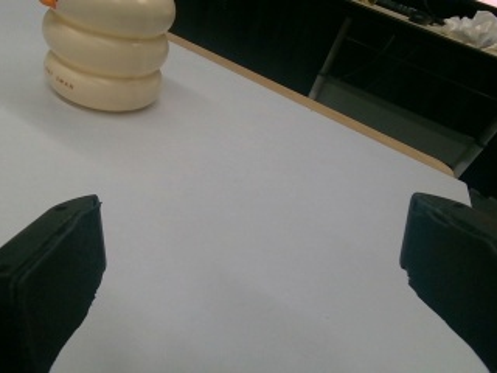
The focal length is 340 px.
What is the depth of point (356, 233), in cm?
26.3
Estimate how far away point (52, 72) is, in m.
0.28
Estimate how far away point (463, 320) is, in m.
0.07
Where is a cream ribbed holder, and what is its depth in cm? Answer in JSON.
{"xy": [103, 34], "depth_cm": 25.3}
